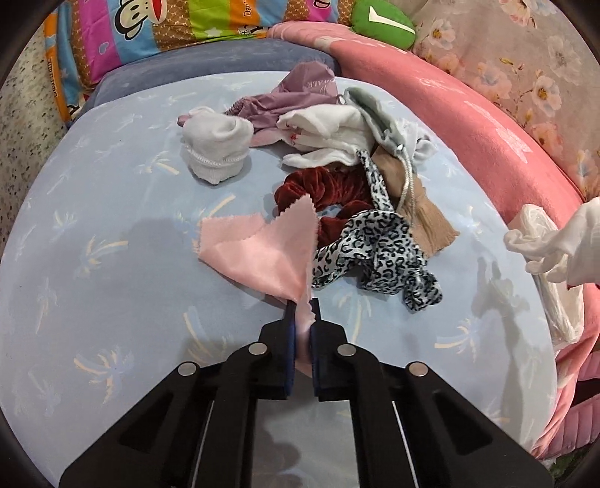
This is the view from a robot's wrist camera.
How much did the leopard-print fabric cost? I can't tell its price from the picture.
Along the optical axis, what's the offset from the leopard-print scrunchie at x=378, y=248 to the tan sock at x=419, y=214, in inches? It's 1.2in deeper.
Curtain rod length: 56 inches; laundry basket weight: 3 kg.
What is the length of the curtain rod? 56 inches.
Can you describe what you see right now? My gripper is holding a piece of pink cloth above a pale blue surface with a pile of small fabric items on it, with colourful bedding and cushions around the edge.
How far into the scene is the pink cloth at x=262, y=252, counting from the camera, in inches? I'd estimate 5.0in.
